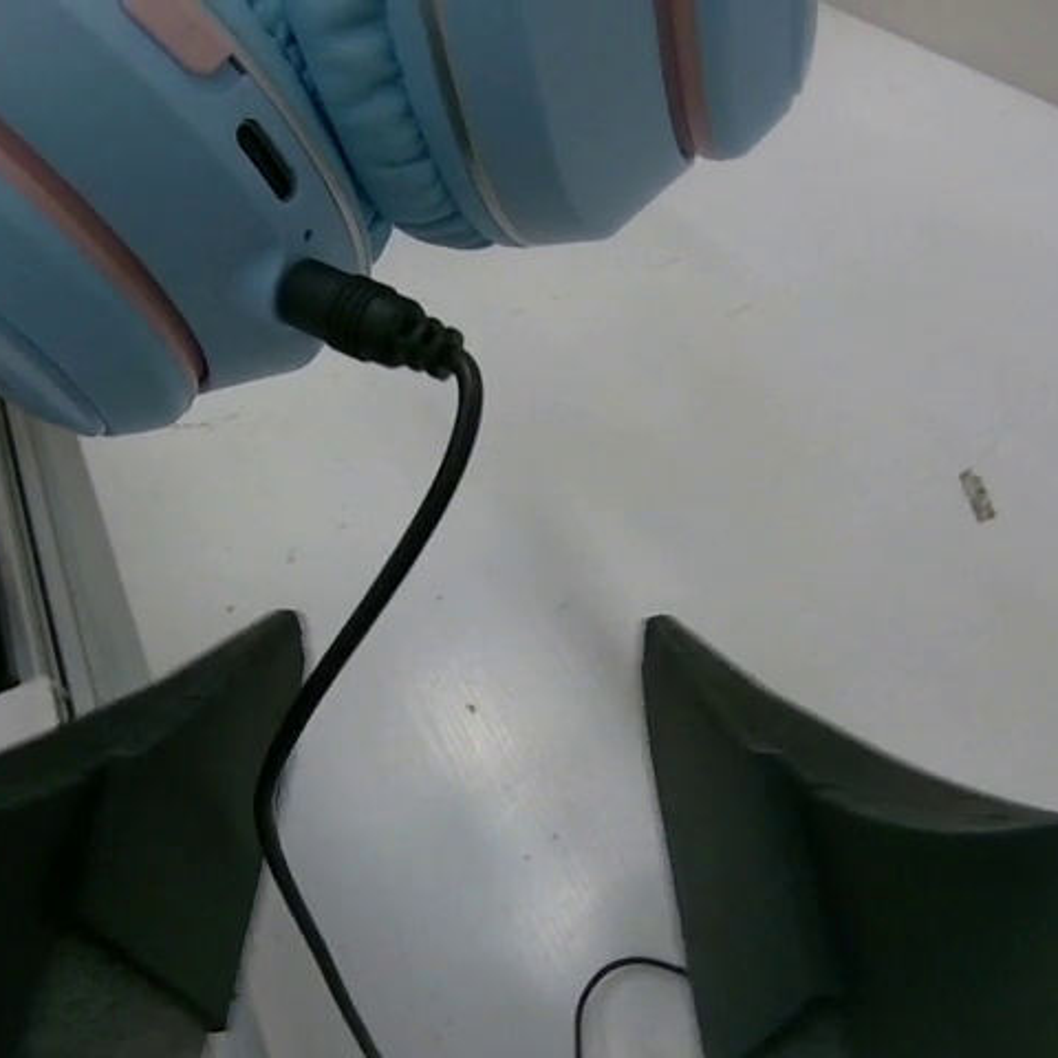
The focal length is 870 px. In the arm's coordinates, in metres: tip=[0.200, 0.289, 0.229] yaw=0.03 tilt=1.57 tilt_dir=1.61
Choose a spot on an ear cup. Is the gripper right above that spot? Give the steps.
Ear cup: pixel (342, 34)
Going straight down, the gripper lands at: (468, 633)
Offset right in the picture ≈ 0.001 m
Offset up in the picture ≈ 0.014 m
Picture right, in the arm's axes = (cos(yaw), sin(yaw)) = (cos(0.03), sin(0.03)) = (1.000, 0.030)
Picture up, in the arm's axes = (-sin(yaw), cos(yaw)) = (-0.030, 1.000)
Move = offset right × picture right + offset up × picture up = 0.001 × (1.000, 0.030) + 0.014 × (-0.030, 1.000) = (0.001, 0.014) m
Target = tip + move = (0.200, 0.289) + (0.001, 0.014) = (0.201, 0.303) m
Distance to move = √(0.001² + 0.014²) = 0.014 m
Lined up (within 0.02 m)? 0.014 < 0.02, so yes
